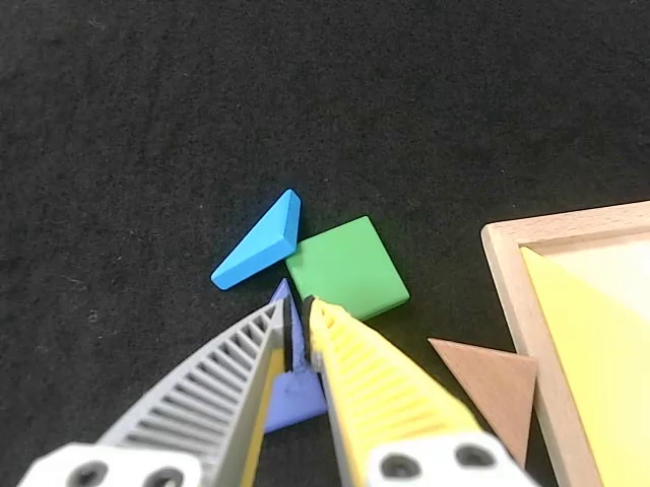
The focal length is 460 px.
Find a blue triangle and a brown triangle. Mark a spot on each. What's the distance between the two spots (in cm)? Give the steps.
Blue triangle: pixel (258, 244), depth: about 16.5 cm
Brown triangle: pixel (488, 383), depth: about 15.6 cm
Difference across the image: about 9.1 cm
Depth difference = 16.5 - 15.6 = 0.9 cm
Distance = sqrt(difference across the image^2 + depth difference^2) = sqrt(9.1^2 + 0.9^2) = 9.1 cm
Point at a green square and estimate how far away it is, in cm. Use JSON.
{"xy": [348, 269], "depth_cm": 16.7}
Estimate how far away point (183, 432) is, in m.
0.084
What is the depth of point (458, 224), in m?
0.185
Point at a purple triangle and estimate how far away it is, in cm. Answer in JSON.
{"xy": [293, 396], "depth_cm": 14.9}
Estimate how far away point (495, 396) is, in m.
0.154
